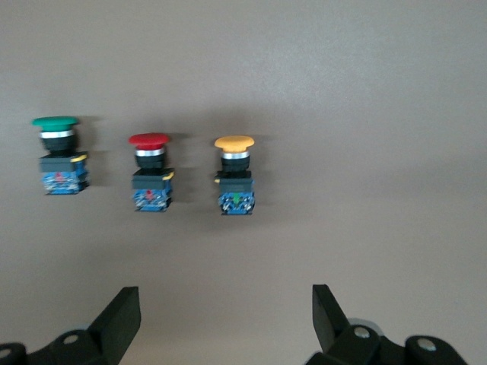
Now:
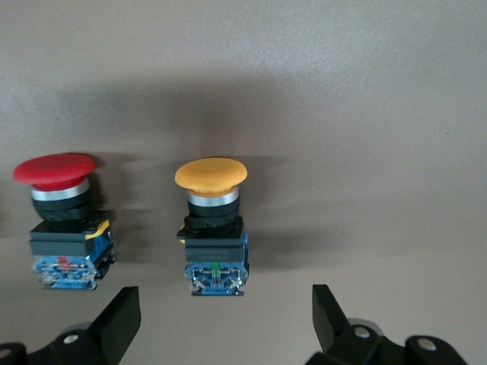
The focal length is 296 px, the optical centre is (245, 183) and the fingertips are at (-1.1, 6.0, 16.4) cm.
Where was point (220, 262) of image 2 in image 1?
[238, 193]
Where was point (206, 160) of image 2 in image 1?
[230, 136]
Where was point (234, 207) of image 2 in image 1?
[247, 160]
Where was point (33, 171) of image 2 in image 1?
[138, 139]
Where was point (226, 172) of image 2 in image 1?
[242, 140]
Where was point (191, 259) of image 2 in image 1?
[222, 191]
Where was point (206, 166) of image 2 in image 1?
[231, 138]
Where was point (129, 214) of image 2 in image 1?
[183, 170]
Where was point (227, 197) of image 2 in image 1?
[243, 154]
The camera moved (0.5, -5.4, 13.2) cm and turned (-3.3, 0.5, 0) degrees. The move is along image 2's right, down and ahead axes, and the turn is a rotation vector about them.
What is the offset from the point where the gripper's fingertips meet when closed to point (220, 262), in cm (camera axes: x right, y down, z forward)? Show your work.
Match in image 1: (238, 193)
Lens distortion: small
Without the rotation = (238, 193) rotated by (3.3, -0.5, 0) degrees = (235, 176)
Shift in y = 176 - 262 = -86 px
Pixels from centre = 176 - 183 = -7 px
Depth = (focal length * move down - pixels from centre * move ahead) / shift = (296 * (-5.4) - (-7) * 13.2) / (-86) = (-1598.4 - (-92.4)) / (-86) = -1506 / (-86) = 17.5 cm
Right of the camera = (x - centre x) * depth / focal length = (220 - 245) * 17.5 / 296 = -1.5 cm
Down from the camera = (y - centre y) * depth / focal length = (262 - 183) * 17.5 / 296 = 4.7 cm
From the fingertips = (right, down, depth) - fingertips = (-1.5, 4.7, 17.5) - (-1.1, 6.0, 16.4) = (-0.4, -1.3, 1.1) cm
Between the fingers? maybe
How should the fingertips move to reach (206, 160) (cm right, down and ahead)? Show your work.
Match in image 1: (230, 136)
Lens distortion: small
Without the rotation = (230, 136) rotated by (3.3, -0.5, 0) degrees = (227, 118)
Shift in y = 118 - 160 = -42 px
Pixels from centre = 118 - 183 = -65 px
Depth = (focal length * move down - pixels from centre * move ahead) / shift = (296 * (-5.4) - (-65) * 13.2) / (-42) = (-1598.4 - (-858)) / (-42) = -740.4 / (-42) = 17.6 cm
Right of the camera = (x - centre x) * depth / focal length = (206 - 245) * 17.6 / 296 = -2.3 cm
Down from the camera = (y - centre y) * depth / focal length = (160 - 183) * 17.6 / 296 = -1.4 cm
From the fingertips = (right, down, depth) - fingertips = (-2.3, -1.4, 17.6) - (-1.1, 6.0, 16.4) = (-1.2, -7.4, 1.2) cm
Between the fingers? no
